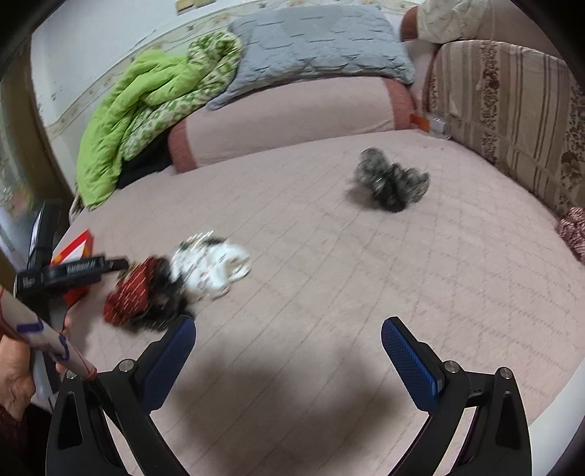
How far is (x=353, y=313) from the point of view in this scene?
0.593 ft

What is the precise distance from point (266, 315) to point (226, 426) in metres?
0.104

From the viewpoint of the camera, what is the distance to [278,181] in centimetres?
39.7

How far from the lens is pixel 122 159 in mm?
618

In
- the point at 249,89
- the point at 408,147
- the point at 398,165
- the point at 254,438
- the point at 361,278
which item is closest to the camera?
the point at 254,438

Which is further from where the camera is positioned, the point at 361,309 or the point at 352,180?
the point at 352,180

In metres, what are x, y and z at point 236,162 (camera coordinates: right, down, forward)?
(-0.133, -0.230, 0.532)

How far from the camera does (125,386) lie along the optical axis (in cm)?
4.9

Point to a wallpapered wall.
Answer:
(110, 37)

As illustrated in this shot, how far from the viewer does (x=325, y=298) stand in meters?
0.198

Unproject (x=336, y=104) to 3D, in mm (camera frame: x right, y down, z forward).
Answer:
(136, -420, 528)

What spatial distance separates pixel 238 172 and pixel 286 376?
1.426 feet

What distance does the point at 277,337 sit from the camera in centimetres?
17.7

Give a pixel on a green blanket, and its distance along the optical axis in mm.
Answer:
(132, 110), 550 mm

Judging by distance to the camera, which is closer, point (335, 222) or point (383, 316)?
point (383, 316)

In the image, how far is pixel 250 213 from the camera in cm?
33.3

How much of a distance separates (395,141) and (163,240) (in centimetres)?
55.2

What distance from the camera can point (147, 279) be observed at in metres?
0.189

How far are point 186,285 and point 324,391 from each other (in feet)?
0.509
